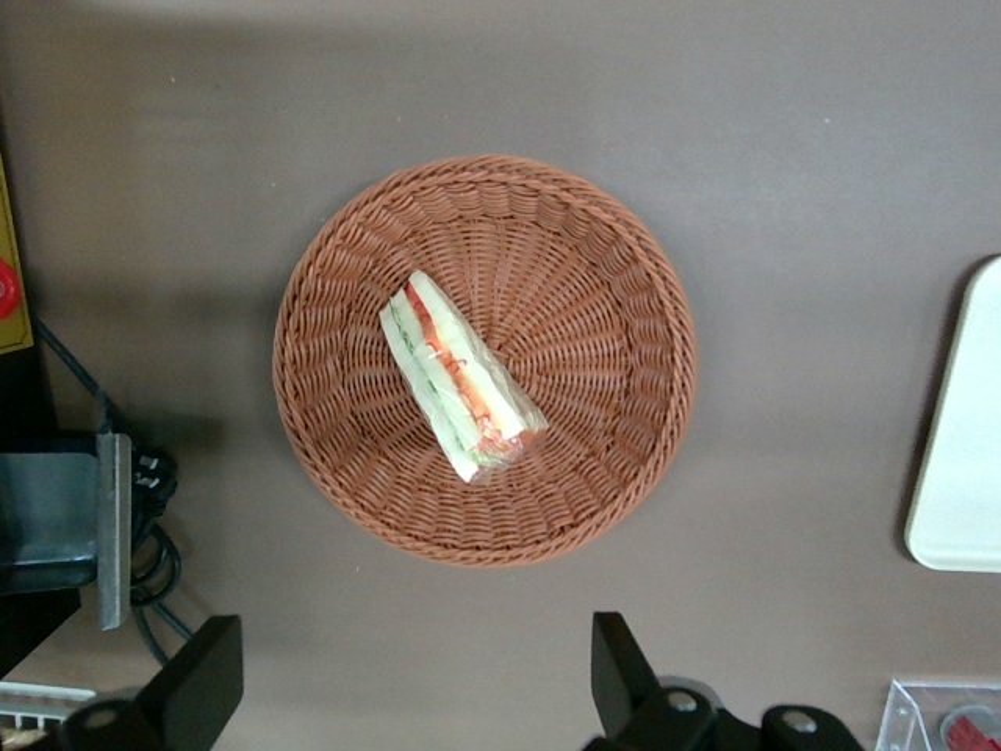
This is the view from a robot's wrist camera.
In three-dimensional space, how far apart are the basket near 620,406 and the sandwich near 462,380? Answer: Straight line: 0.151 m.
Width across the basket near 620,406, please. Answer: Something like 0.291 m.
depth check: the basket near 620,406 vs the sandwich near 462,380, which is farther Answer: My answer is the basket.
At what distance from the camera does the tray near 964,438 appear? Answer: Depth: 0.491 m.
